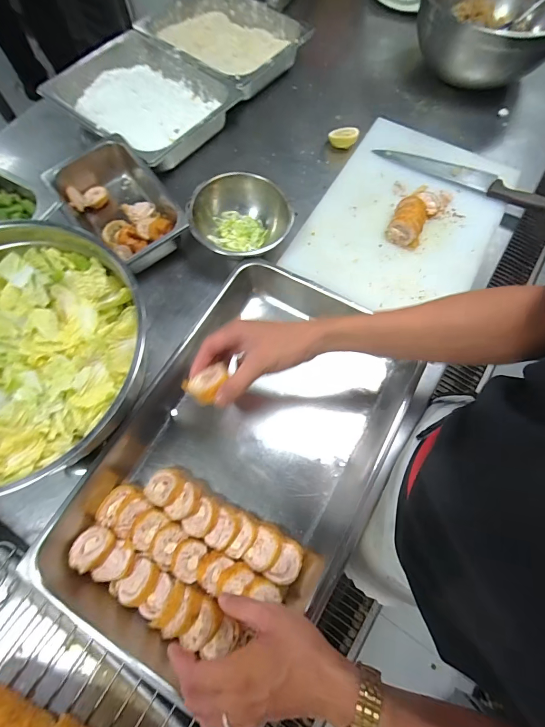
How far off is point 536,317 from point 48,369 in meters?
0.553

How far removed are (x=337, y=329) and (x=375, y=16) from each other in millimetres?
1075

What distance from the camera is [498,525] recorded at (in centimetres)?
20.6

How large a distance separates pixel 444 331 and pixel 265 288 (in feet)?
0.983

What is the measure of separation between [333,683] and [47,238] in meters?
0.620

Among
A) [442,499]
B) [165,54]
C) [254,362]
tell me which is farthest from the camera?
[165,54]

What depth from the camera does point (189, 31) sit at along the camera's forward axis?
0.844m

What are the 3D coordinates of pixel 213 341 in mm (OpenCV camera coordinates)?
(-67, -25, 395)

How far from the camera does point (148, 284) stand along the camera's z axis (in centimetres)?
60.4

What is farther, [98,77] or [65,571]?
[98,77]

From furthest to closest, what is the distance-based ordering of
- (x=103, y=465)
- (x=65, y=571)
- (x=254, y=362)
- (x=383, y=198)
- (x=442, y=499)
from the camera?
(x=383, y=198), (x=103, y=465), (x=65, y=571), (x=254, y=362), (x=442, y=499)

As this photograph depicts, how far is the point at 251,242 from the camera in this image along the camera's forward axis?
0.627 m

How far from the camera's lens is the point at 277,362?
14.67 inches

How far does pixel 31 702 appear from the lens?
0.386 m

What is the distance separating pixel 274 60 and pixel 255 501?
2.829 ft

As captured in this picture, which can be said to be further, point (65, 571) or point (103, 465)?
point (103, 465)

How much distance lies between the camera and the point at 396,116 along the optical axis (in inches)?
30.92

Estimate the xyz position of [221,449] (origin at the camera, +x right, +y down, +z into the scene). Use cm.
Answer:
(-7.4, 12.5, 50.1)

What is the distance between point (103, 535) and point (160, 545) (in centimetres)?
7.8

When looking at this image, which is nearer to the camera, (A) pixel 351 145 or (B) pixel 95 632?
(B) pixel 95 632

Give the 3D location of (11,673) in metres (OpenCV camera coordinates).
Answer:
(-0.307, 0.365, 0.406)

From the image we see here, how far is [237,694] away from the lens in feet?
0.992

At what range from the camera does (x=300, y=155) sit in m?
0.725
